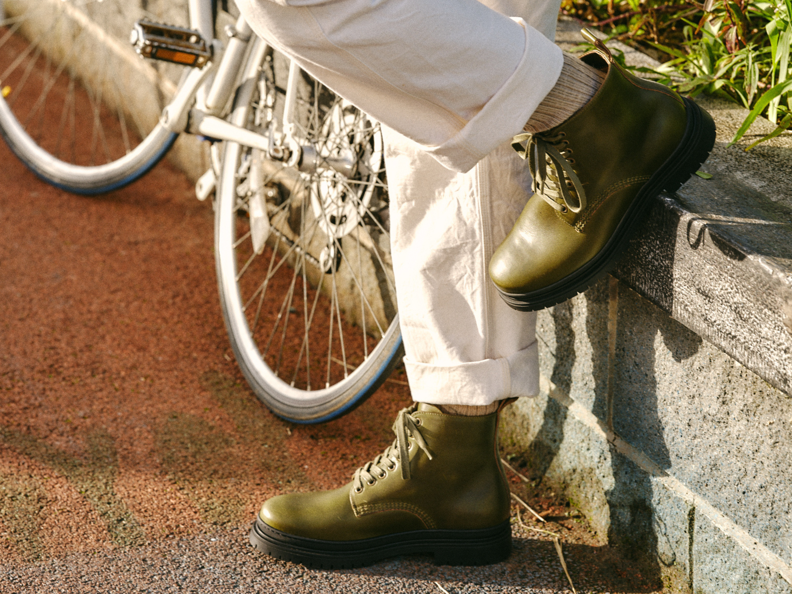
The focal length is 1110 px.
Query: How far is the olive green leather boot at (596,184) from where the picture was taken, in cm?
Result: Roughly 116.6 cm from the viewpoint.
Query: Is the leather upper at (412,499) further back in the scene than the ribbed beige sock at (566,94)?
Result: yes
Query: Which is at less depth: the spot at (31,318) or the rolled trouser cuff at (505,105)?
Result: The rolled trouser cuff at (505,105) is in front.
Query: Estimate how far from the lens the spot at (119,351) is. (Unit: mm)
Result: Depth: 1771 mm.
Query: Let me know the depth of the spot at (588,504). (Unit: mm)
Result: That's 1428 mm.
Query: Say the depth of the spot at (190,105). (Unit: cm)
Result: Roughly 180.9 cm from the viewpoint.
